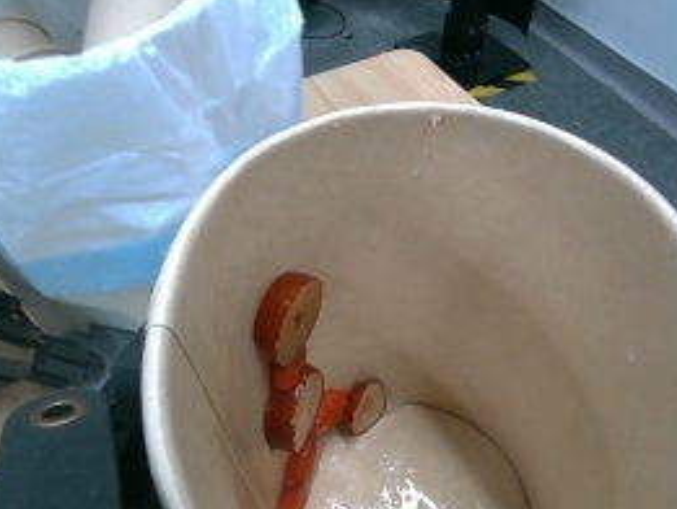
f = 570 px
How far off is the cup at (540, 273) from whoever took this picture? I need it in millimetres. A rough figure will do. 116 millimeters.
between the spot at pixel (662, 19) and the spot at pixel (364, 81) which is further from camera The spot at pixel (662, 19).
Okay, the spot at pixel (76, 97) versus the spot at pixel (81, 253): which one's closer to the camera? The spot at pixel (76, 97).
